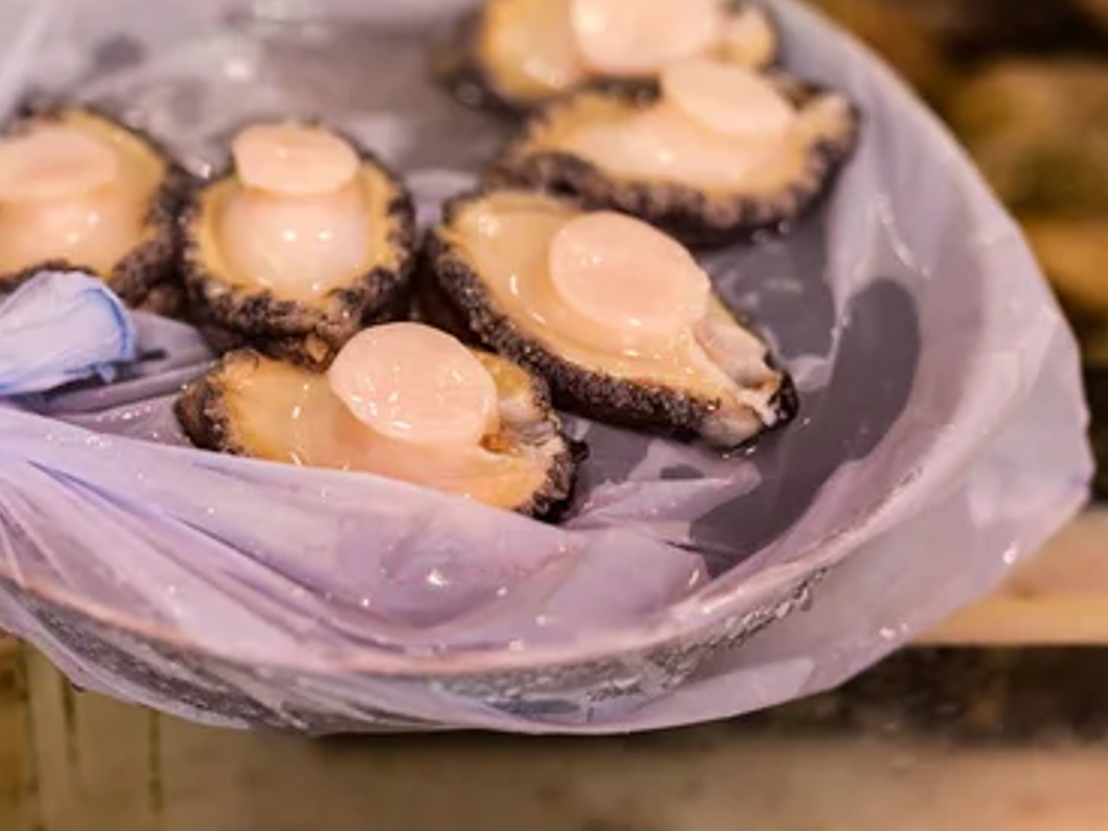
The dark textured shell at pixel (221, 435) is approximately 2 inches in width.
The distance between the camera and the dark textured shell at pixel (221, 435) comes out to 19 inches.
